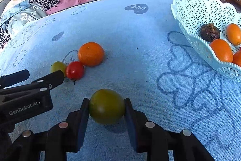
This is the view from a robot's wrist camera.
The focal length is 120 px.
(1) I need the width of the dark green tomato @ column 107, row 106.
Solution: 3.1 cm
(2) What's the depth to the red tomato @ column 75, row 70?
Solution: 16.9 cm
(3) Who's farther from the camera here, the yellow-green tomato @ column 58, row 66 or the dark green tomato @ column 107, row 106?
Solution: The yellow-green tomato
(4) What distance is there between the yellow-green tomato @ column 58, row 66 and the red tomato @ column 75, row 70?
Solution: 3.3 cm
